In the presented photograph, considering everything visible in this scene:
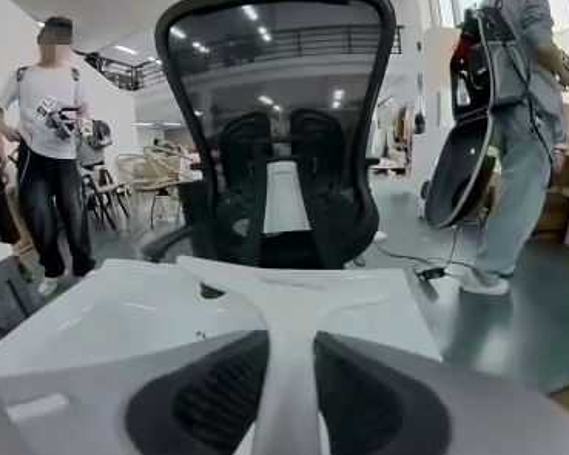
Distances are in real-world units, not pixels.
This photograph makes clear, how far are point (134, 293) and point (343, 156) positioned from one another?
1.732 feet

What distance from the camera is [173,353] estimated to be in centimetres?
7.9

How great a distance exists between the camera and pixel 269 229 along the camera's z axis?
0.513 meters

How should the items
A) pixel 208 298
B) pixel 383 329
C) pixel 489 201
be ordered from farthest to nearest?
pixel 489 201 → pixel 208 298 → pixel 383 329

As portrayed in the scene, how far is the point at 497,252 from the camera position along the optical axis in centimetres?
82.4

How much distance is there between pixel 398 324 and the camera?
0.863 feet

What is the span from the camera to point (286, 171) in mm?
479

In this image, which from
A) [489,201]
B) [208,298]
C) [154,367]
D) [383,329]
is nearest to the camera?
[154,367]

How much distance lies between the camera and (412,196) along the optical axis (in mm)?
2536

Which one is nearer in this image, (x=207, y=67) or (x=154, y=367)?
(x=154, y=367)

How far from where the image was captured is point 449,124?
6.869 ft

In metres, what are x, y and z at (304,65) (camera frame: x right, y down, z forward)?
(0.040, -0.342, 0.426)

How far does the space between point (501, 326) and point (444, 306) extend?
27.1 cm

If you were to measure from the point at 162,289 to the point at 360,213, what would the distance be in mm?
474

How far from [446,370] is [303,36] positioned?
546mm

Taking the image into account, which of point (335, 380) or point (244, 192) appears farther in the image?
point (244, 192)

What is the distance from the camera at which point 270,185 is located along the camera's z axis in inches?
19.29

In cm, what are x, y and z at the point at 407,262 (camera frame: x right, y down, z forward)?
(74.1, 21.9, 128.9)

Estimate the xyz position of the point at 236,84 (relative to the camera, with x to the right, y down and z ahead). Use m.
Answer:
(-0.106, -0.310, 0.449)

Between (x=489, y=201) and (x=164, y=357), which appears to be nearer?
(x=164, y=357)

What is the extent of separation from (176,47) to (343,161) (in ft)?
1.513

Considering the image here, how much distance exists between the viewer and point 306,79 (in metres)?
0.445

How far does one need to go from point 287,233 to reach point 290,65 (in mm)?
369
